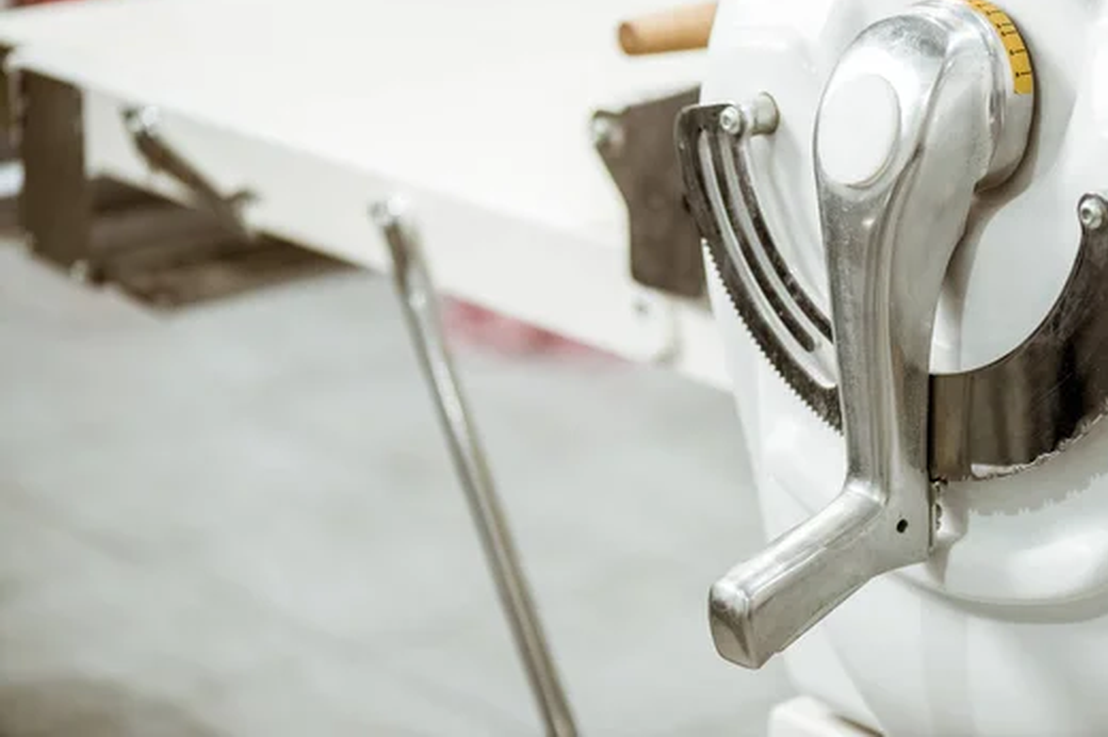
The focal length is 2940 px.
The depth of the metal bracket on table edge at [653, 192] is 163 centimetres.
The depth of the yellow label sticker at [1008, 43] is 124 centimetres.
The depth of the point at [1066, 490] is 127 centimetres.
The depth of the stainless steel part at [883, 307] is 125 centimetres.
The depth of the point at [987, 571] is 130 centimetres.
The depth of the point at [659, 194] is 162 centimetres.
